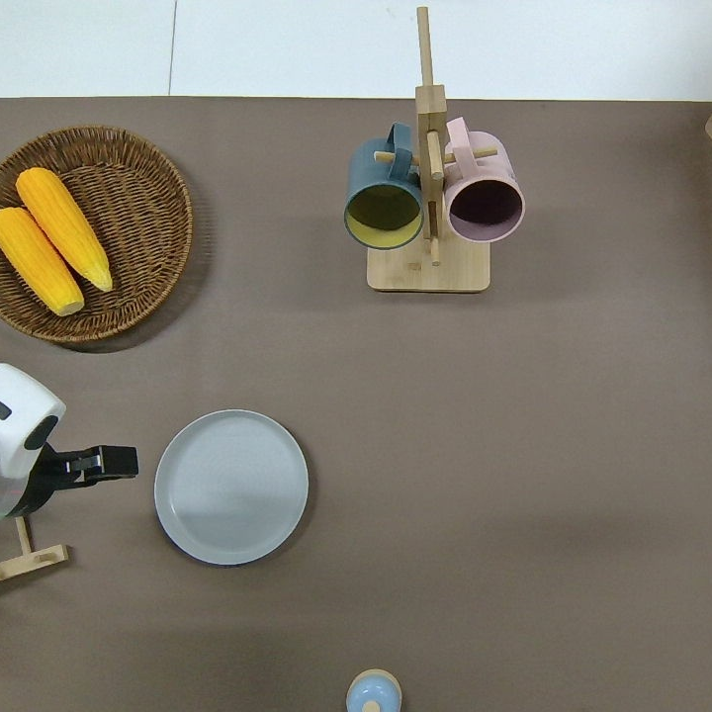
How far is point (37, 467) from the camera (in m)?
0.577
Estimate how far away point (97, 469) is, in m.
0.623
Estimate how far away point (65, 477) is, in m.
0.621
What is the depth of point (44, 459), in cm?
59.0
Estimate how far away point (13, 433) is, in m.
0.530
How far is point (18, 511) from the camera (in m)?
0.579
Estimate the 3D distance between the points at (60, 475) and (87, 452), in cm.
5.2
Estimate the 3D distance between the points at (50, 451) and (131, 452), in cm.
7.9
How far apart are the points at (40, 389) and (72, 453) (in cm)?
12.4
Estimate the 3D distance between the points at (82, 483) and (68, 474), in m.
0.030
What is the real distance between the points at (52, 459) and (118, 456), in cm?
5.9
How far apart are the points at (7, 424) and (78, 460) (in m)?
0.104
